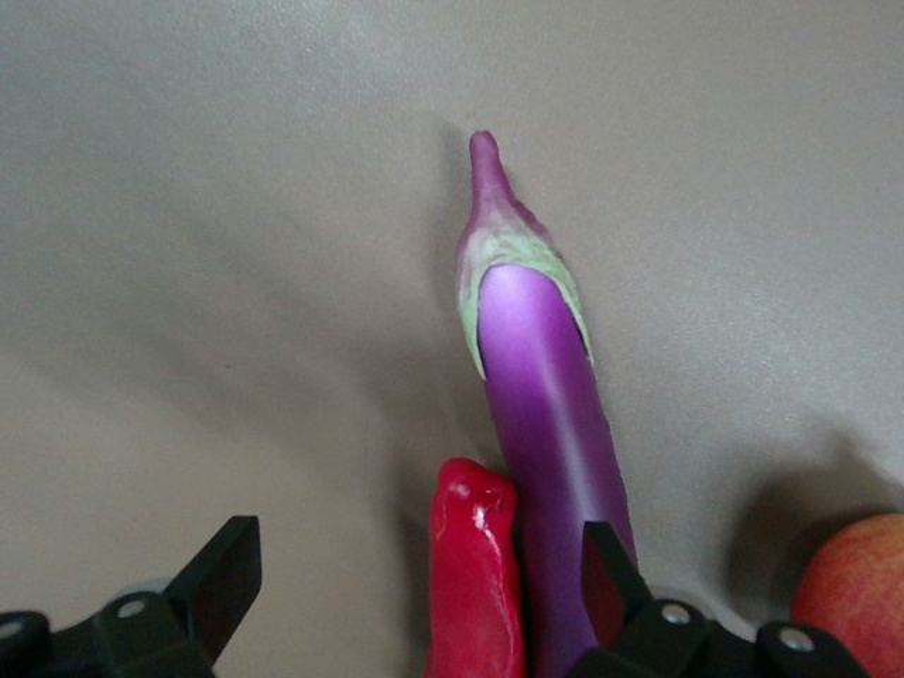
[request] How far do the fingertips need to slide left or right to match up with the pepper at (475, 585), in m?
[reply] Right by 0.016 m.
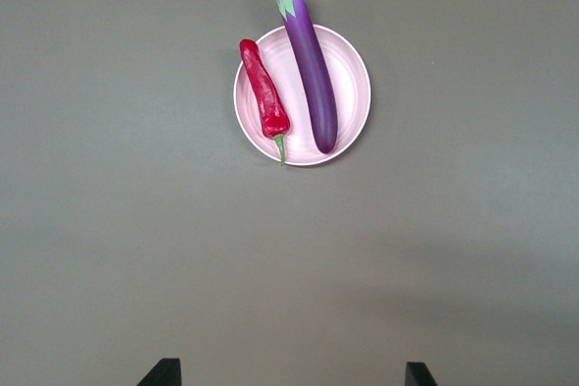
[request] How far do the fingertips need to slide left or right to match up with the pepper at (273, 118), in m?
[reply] Left by 0.053 m.
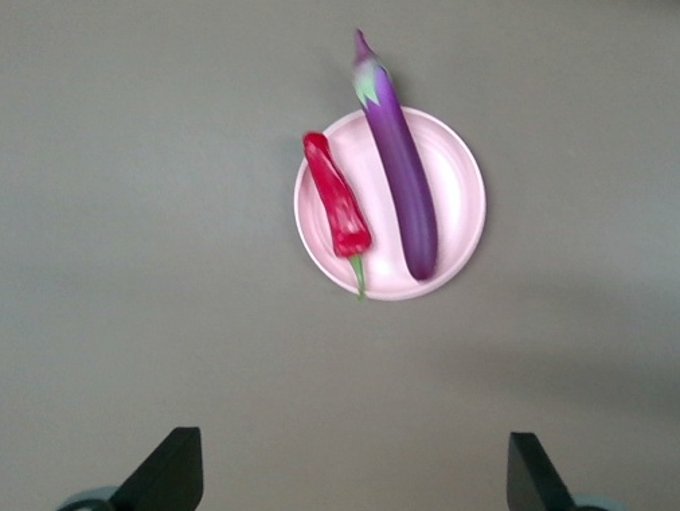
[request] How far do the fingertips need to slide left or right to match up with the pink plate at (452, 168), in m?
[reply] Right by 0.077 m.
